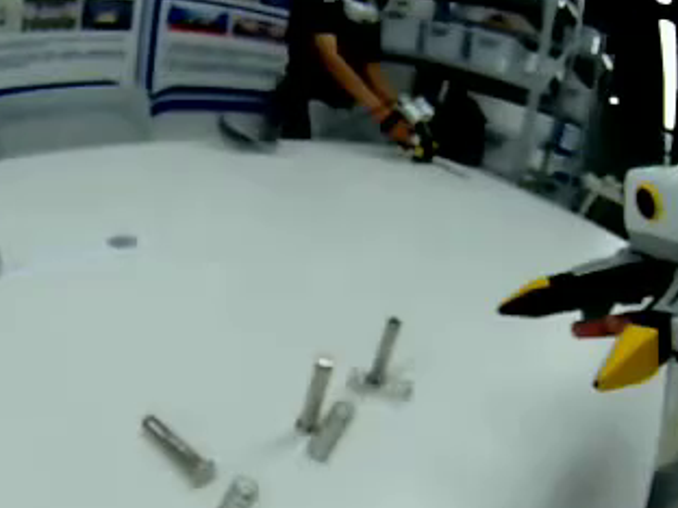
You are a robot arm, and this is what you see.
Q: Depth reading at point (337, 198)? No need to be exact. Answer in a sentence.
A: It's roughly 880 millimetres from the lens.
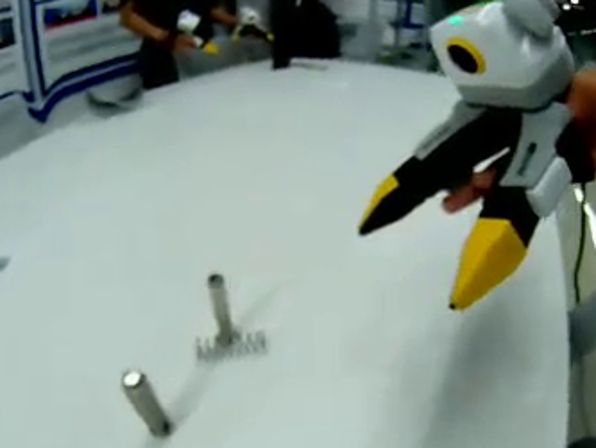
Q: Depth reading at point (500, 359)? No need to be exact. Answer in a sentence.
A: It's roughly 247 millimetres from the lens.
